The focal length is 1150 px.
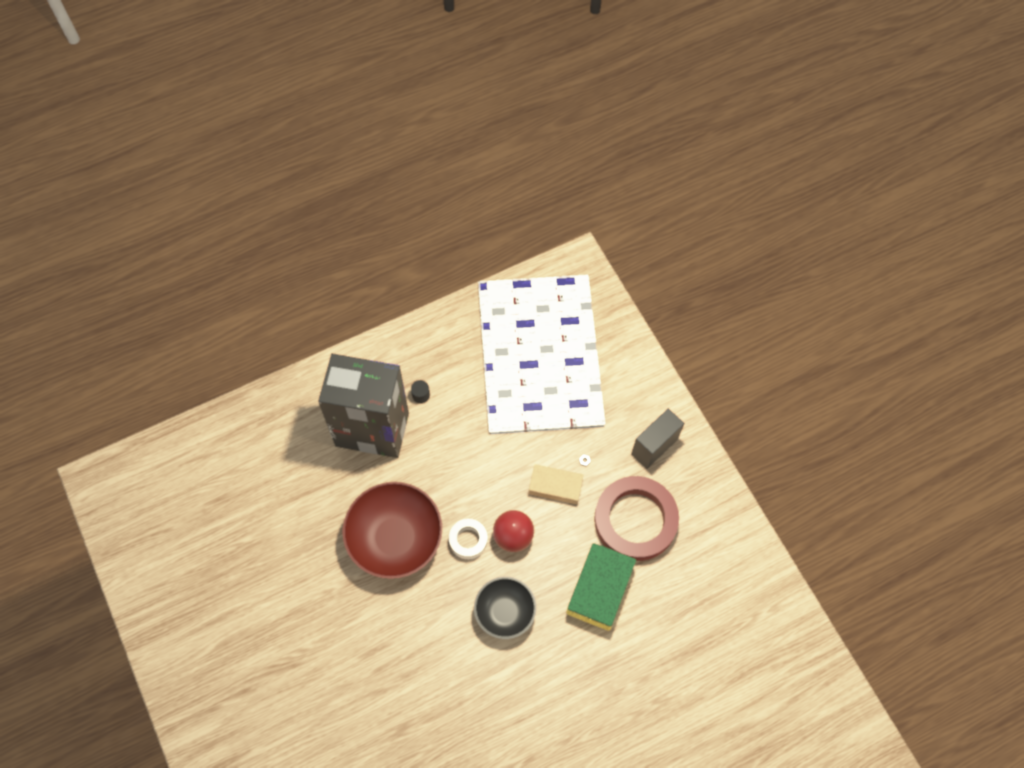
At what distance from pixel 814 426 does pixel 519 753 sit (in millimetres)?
1317

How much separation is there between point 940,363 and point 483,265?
3.504 ft

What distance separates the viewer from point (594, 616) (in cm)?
150.0

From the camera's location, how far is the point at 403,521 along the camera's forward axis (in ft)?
5.181

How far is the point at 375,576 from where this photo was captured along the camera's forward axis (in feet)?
5.095

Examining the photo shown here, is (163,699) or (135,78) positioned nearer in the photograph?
(163,699)

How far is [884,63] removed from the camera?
115.45 inches

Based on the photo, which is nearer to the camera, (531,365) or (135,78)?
(531,365)

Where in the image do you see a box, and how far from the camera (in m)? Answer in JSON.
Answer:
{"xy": [364, 405], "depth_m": 1.465}

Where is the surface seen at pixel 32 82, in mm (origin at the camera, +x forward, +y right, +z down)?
(2882, -1205, -757)

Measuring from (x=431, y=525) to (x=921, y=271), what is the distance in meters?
1.625

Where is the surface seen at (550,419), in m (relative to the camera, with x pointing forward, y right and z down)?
(1.633, 0.055, 0.051)

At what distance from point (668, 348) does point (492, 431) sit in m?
1.068

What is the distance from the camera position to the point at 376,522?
1578mm

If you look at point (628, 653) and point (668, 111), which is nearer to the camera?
point (628, 653)

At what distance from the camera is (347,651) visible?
59.57 inches

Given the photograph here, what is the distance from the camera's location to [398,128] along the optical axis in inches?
111.77

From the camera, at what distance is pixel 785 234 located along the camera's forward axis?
8.961ft
